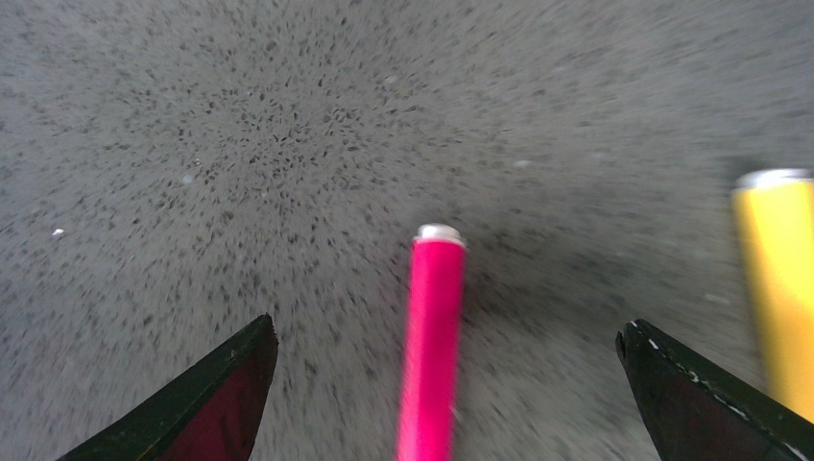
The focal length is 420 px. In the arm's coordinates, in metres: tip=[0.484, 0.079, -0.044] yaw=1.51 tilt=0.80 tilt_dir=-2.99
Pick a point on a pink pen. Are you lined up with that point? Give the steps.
Pink pen: pixel (429, 336)
Going straight down, the gripper lands at: (455, 329)
Gap right in the picture ≈ -0.007 m
Gap up in the picture ≈ -0.001 m
Picture right, in the arm's axes = (cos(yaw), sin(yaw)) = (cos(1.51), sin(1.51)) = (0.061, 0.998)
Picture up, in the arm's axes = (-sin(yaw), cos(yaw)) = (-0.998, 0.061)
Move = gap right · picture right + gap up · picture up = -0.007 · (0.061, 0.998) + (-0.001) · (-0.998, 0.061) = (0.001, -0.007) m
Target = tip + move = (0.484, 0.079) + (0.001, -0.007) = (0.485, 0.072) m
Length of the move = √(0.001² + (-0.007)²) = 0.007 m
Lined up (within 0.02 m)? 0.007 < 0.02, so yes
